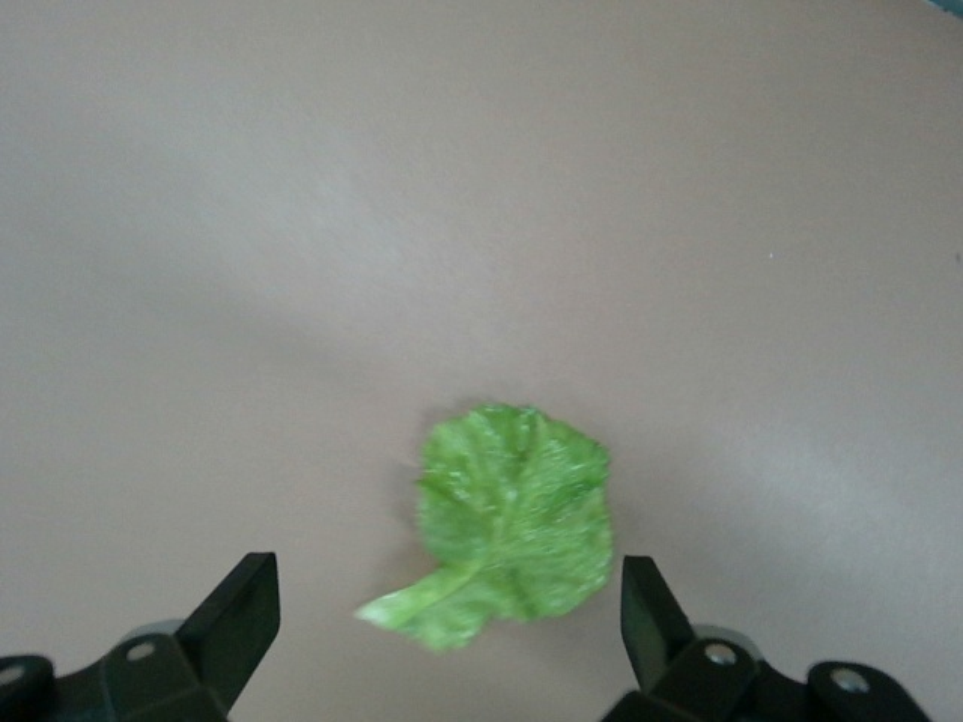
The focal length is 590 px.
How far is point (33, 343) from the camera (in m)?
0.353
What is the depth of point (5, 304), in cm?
35.3
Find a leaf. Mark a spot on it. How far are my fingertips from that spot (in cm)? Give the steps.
Where the fingertips would meet: at (449, 587), depth ≈ 16.4 cm
Leaf: at (513, 515), depth ≈ 33.6 cm
Forward = object depth - fingertip depth = 33.6 - 16.4 = 17.2 cm
Right of the fingertips ≈ 2.6 cm
Down from the fingertips ≈ 2.3 cm
Distance = sqrt(forward^2 + right^2 + down^2) = sqrt(17.2^2 + 2.6^2 + 2.3^2) = 17.5 cm
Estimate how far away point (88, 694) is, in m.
0.101
